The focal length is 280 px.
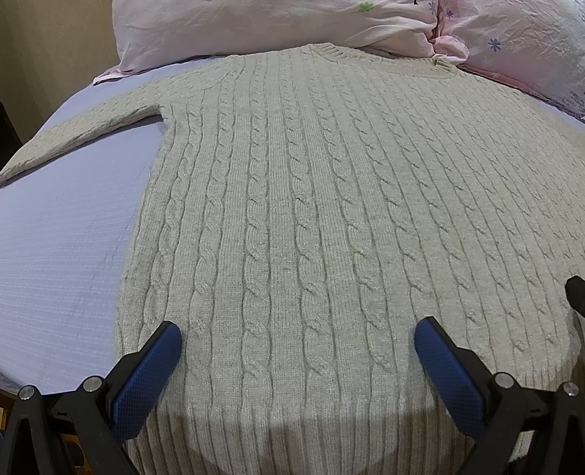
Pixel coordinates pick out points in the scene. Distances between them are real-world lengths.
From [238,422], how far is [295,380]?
2.8 centimetres

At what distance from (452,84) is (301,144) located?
241 millimetres

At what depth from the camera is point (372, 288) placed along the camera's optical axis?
117mm

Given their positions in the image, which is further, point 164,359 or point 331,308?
point 331,308

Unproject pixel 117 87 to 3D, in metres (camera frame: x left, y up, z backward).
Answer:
(0.277, 0.241, -0.333)

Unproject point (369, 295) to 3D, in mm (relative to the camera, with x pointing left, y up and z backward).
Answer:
(-33, -25, -115)

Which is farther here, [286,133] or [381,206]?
[286,133]

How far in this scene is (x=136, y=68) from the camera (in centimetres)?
35.8

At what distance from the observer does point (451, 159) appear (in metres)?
0.169

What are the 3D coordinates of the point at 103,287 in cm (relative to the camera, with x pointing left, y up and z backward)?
(10.8, -2.8, -13.1)

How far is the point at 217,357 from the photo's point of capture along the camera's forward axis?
0.102m

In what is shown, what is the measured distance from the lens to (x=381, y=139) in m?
0.182

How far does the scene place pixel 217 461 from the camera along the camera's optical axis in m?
0.077

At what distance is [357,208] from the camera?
0.144 meters

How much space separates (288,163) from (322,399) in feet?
0.428

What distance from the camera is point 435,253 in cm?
12.6

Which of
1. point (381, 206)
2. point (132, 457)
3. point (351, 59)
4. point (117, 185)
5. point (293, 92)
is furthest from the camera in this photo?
point (351, 59)

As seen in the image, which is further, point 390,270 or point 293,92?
point 293,92

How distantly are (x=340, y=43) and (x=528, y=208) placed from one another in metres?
0.327

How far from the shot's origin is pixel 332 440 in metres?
0.082

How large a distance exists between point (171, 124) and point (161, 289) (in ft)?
0.484

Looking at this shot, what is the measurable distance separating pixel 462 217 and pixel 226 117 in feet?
0.599

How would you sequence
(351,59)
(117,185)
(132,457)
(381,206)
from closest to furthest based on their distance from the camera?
(132,457)
(381,206)
(117,185)
(351,59)
